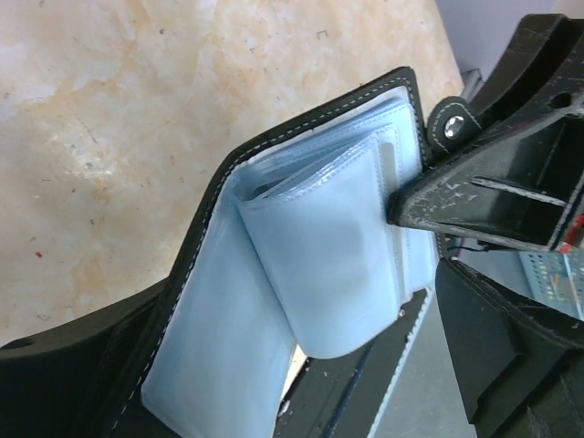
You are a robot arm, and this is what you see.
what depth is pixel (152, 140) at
0.254 meters
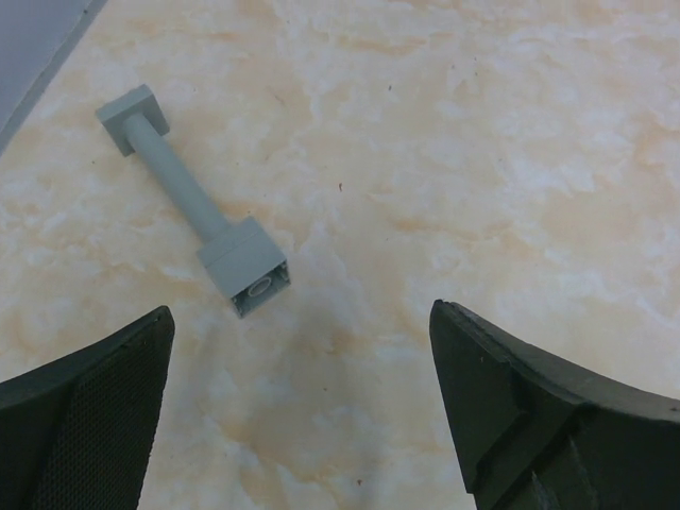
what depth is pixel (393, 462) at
0.201 meters
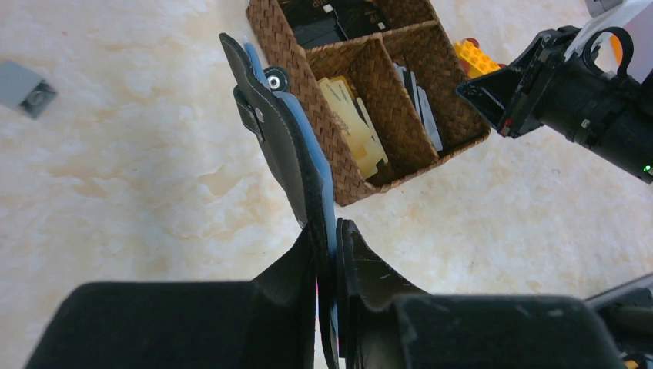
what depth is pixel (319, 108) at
0.320 meters
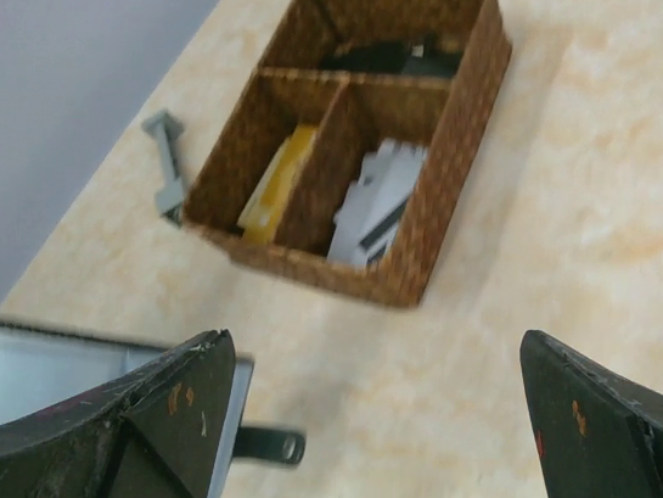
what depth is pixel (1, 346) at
0.213 meters
